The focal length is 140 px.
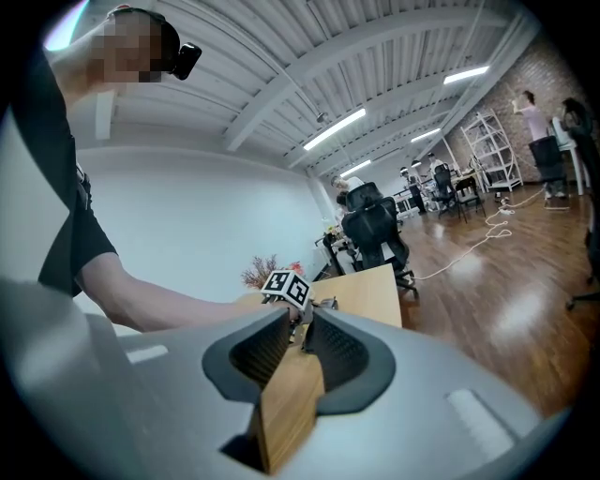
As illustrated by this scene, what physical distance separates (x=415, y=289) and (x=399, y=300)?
210 millimetres

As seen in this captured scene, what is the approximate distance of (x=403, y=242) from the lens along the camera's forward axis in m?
1.229

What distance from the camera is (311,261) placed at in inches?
120.90

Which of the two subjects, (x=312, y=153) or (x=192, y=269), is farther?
(x=312, y=153)

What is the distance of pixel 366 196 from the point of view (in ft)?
3.695

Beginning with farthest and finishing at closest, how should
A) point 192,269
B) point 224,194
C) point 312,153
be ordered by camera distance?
point 312,153, point 224,194, point 192,269

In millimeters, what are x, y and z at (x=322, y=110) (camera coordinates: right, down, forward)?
(401, -2445, 2107)

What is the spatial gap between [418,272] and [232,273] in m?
2.322

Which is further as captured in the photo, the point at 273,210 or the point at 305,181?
the point at 305,181

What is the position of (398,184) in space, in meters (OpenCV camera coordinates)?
(3.504, -1.977, 4.277)

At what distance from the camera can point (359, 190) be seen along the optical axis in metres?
1.138

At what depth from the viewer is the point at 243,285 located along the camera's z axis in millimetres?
1630

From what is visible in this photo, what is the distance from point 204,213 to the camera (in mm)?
1477

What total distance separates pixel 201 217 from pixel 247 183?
1035mm

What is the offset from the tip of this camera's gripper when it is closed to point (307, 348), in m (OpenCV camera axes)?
(0.026, 0.238, 0.217)

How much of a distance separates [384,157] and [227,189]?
5336mm

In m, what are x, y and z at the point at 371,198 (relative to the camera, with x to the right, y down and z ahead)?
(0.614, -0.357, 1.125)

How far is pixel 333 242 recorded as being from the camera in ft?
6.267

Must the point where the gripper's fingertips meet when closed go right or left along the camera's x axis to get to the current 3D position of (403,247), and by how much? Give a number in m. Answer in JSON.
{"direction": "right", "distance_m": 1.001}

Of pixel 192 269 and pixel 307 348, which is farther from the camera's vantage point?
pixel 192 269

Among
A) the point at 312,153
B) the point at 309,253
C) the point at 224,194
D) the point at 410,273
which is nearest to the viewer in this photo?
the point at 410,273

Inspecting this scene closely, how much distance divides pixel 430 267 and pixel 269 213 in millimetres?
2555

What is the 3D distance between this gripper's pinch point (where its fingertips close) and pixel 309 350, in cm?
32.7

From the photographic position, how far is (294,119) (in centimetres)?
214.8

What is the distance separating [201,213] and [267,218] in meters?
1.088

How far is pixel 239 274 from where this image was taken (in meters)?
1.639

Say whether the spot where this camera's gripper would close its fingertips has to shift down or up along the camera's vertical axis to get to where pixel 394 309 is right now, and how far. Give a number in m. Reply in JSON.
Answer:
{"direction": "down", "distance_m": 0.143}
